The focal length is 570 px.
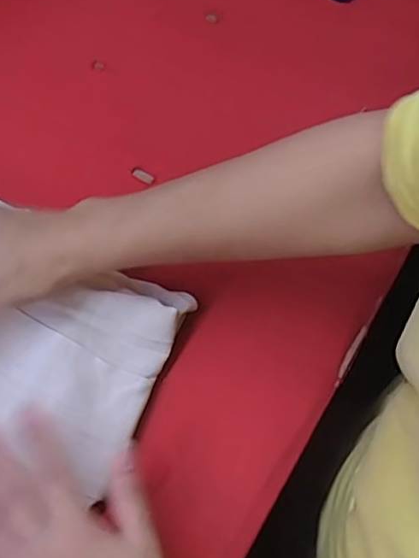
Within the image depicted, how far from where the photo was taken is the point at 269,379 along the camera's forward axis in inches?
16.93

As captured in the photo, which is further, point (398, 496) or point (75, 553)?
point (75, 553)

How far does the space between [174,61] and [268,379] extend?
1.022 ft

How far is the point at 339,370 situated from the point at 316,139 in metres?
0.184

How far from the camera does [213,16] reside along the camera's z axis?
0.541 meters

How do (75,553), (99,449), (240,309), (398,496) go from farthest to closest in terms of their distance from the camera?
(240,309)
(99,449)
(75,553)
(398,496)

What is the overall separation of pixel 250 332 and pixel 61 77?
287mm

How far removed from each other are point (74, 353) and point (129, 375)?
4.0cm

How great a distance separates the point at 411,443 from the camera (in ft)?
0.829

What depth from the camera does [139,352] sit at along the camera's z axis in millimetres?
396

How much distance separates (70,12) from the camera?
512 mm

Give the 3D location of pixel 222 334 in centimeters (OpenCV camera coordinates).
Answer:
(0.9, 4.1, 43.0)

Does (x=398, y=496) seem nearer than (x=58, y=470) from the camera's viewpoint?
Yes

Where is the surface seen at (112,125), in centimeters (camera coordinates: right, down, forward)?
(-9.0, -14.2, 51.2)

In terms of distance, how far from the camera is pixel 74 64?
1.660ft

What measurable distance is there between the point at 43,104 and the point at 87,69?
54mm

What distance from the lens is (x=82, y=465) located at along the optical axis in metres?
0.364

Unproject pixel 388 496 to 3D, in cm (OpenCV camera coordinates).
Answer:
(8.1, 9.9, 26.9)

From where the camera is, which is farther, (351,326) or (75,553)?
(351,326)

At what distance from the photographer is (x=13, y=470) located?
332 mm

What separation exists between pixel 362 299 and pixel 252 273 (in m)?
0.085

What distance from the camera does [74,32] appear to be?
51.0 cm

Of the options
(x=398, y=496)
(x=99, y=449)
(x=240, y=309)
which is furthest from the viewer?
(x=240, y=309)
